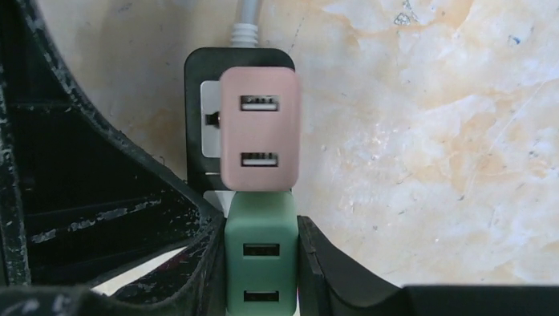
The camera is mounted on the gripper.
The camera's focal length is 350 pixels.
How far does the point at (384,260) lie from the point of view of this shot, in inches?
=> 7.9
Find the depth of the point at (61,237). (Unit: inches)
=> 4.2
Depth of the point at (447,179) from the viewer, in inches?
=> 7.5
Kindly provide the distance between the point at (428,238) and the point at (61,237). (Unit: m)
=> 0.181
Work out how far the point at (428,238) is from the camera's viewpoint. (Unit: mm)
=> 198
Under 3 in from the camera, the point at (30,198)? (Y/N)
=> N
